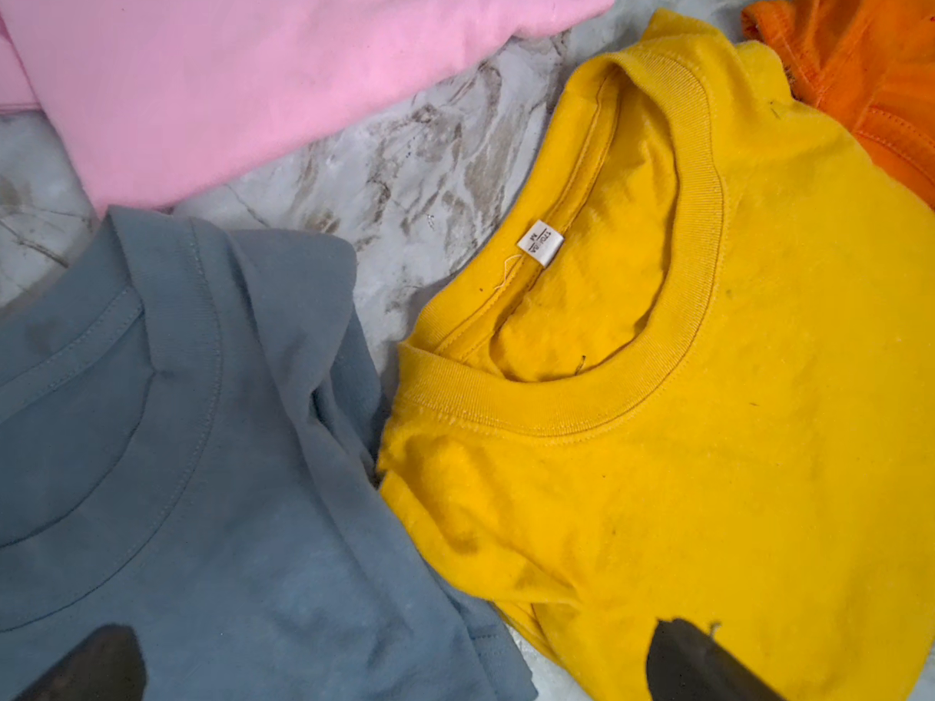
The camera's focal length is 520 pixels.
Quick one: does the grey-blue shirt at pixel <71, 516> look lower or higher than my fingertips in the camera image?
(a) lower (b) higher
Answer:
b
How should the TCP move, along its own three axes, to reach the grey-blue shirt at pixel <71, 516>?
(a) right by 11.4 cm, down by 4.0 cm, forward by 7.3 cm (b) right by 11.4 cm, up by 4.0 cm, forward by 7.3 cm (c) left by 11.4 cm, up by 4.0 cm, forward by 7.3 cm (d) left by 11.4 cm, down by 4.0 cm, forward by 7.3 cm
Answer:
d
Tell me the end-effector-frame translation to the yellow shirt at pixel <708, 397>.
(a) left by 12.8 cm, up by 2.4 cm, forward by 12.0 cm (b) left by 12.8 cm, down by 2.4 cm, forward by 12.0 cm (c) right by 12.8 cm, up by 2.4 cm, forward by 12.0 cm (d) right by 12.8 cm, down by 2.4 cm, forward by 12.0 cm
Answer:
d
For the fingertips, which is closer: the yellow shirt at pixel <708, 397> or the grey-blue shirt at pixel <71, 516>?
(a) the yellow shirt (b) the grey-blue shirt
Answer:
b
